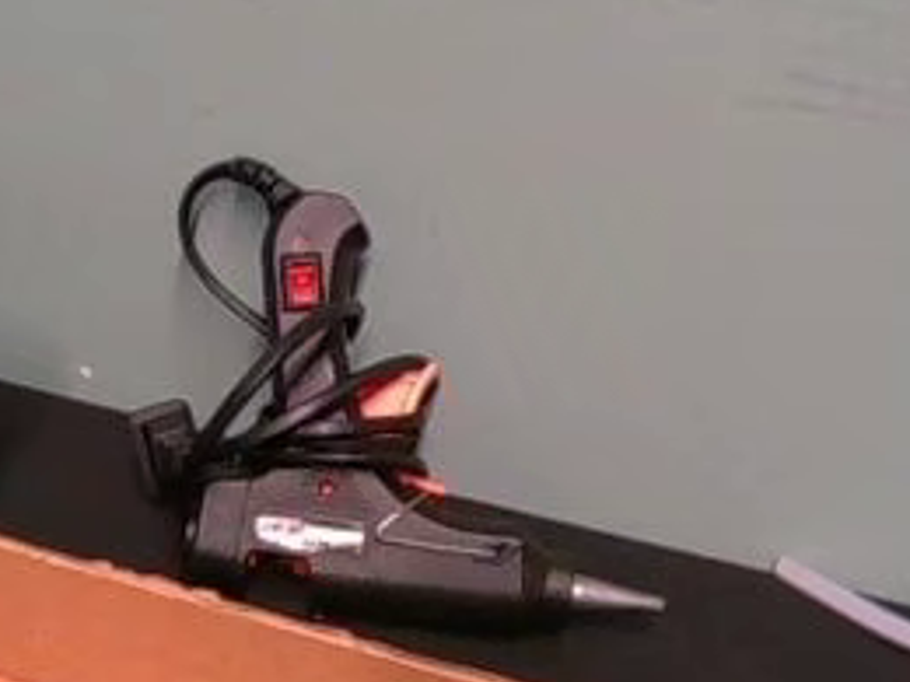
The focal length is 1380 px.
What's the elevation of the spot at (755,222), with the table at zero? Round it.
11cm
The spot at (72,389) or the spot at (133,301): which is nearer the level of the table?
The spot at (72,389)
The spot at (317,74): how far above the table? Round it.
12cm
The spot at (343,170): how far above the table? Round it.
10cm
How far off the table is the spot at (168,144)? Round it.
9cm
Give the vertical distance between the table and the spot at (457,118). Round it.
12cm
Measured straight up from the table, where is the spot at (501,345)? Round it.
5cm
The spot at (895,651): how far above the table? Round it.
0cm
